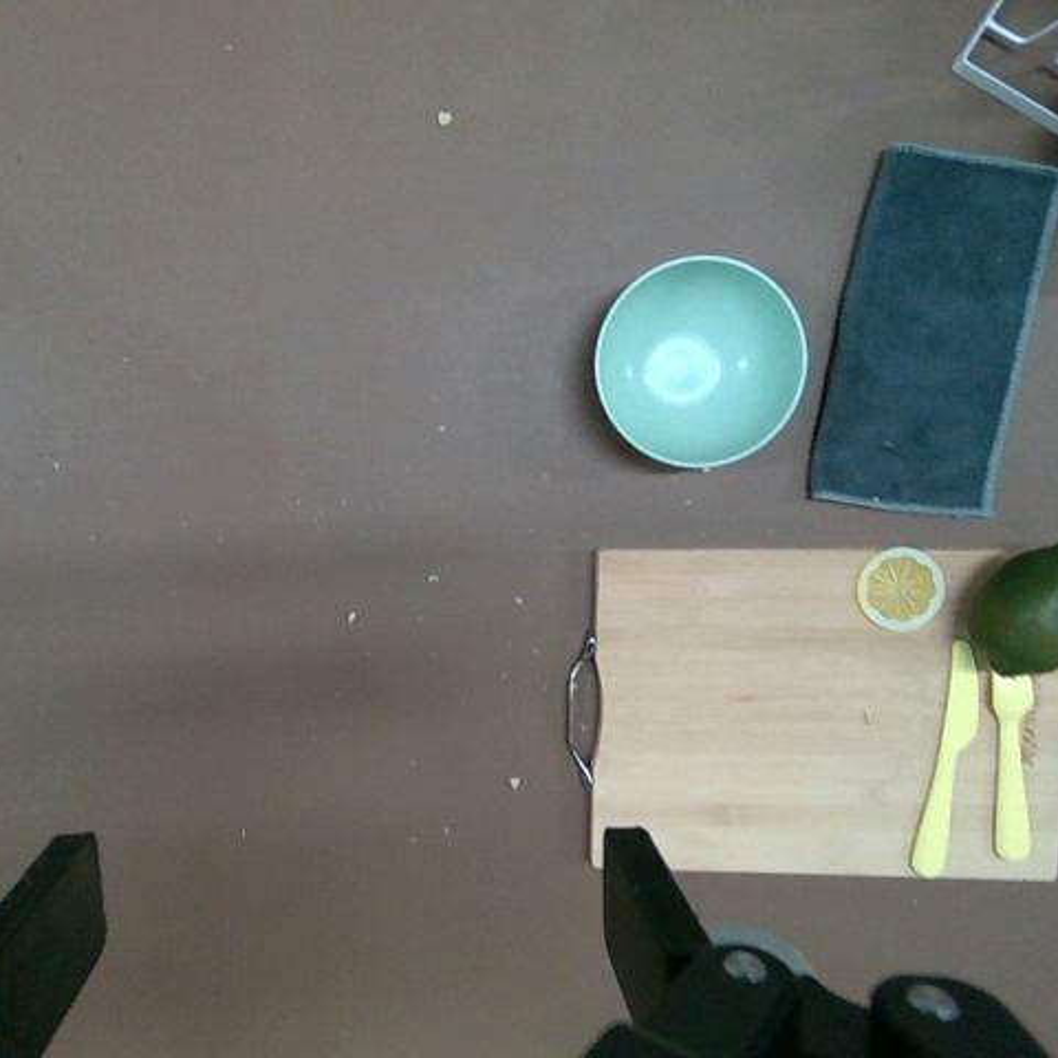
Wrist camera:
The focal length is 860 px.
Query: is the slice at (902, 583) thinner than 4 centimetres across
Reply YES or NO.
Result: NO.
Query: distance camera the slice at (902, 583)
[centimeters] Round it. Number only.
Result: 58
